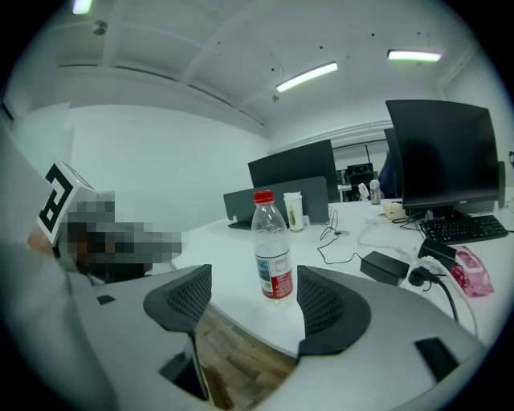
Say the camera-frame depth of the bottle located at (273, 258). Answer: It's 0.177 meters away.
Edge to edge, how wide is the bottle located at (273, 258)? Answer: Just about 0.058 meters.
